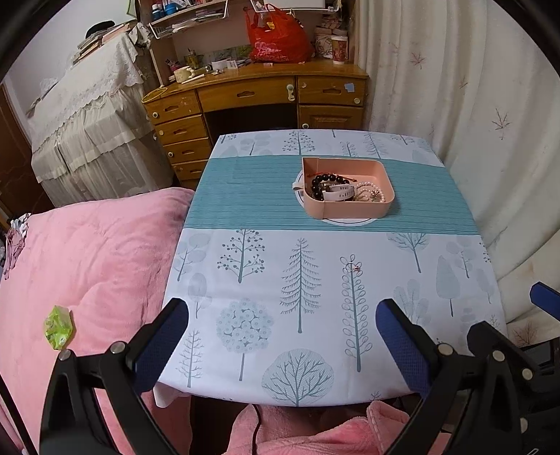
<question>Is a rounded pink plastic tray in the frame? True or false?</question>
<answer>true</answer>
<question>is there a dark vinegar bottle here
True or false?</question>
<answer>false</answer>
